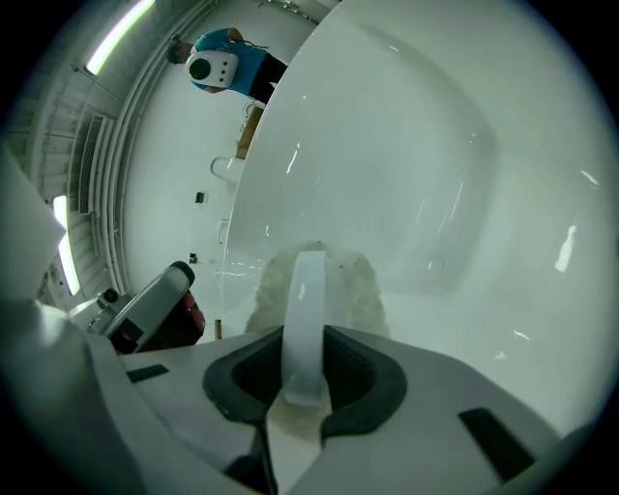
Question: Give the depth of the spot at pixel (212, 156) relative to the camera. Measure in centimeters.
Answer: 175

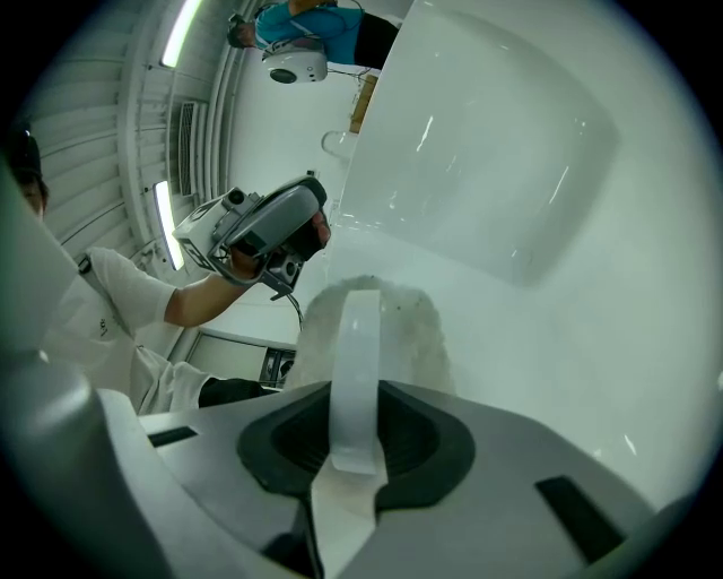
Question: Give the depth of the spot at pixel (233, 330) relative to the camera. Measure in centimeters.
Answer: 232

